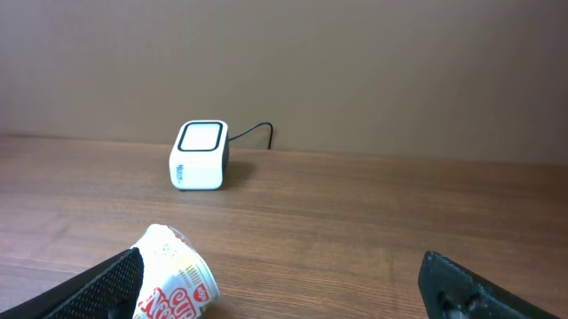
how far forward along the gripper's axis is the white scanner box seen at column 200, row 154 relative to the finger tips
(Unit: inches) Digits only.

14.4

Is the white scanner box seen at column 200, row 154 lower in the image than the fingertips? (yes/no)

no

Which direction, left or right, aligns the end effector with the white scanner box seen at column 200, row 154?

left

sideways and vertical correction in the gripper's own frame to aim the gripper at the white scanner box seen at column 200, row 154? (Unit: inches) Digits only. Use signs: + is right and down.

(-5.4, 4.8)

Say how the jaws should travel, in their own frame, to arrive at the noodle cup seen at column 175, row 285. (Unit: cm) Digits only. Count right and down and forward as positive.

(-8.4, 11.3, 9.0)

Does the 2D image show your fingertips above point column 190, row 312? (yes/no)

yes

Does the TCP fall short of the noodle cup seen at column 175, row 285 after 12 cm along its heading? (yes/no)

no

